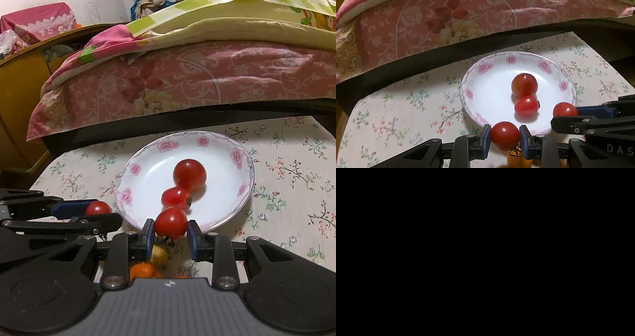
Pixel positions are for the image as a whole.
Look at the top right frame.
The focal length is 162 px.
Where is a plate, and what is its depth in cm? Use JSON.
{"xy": [485, 84], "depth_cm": 28.2}
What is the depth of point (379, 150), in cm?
18.2
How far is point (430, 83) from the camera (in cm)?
29.0
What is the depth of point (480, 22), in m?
0.289
